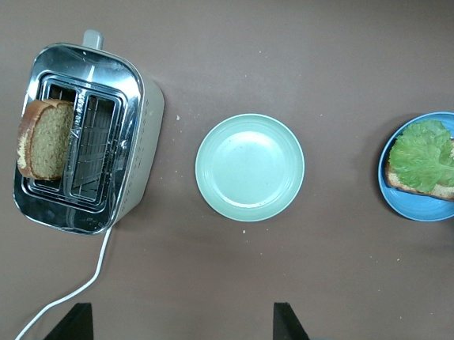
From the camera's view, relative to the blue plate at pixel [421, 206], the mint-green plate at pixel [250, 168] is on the left.
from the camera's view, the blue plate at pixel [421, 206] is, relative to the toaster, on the right.
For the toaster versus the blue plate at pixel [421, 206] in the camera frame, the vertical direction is up.
